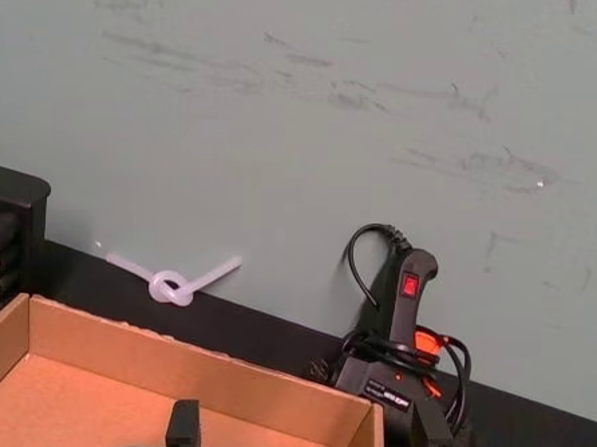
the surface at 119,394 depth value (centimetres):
28.1
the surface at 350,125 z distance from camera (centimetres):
31.2
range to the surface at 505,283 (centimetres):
33.7
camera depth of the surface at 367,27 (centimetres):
28.8
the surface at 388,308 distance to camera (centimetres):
30.9
